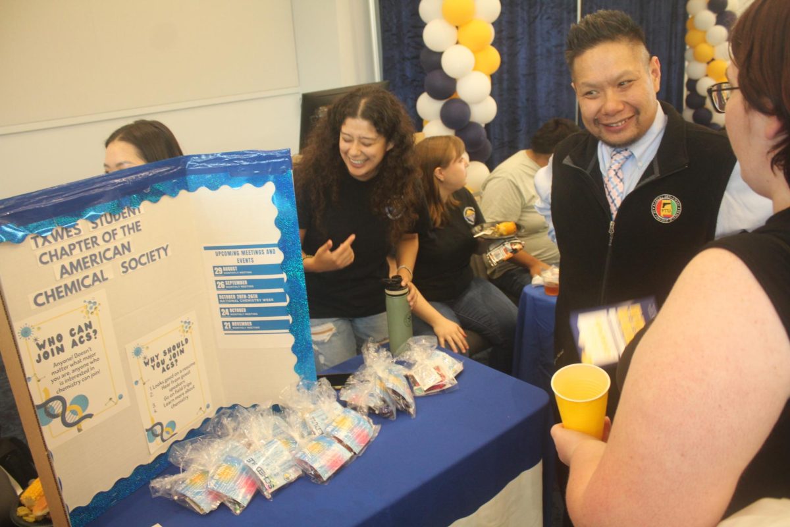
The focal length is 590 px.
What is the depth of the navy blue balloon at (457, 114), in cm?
428.5
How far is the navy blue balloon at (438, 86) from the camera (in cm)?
430.1
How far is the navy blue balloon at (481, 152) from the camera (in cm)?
456.6
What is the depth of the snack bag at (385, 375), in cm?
143.1
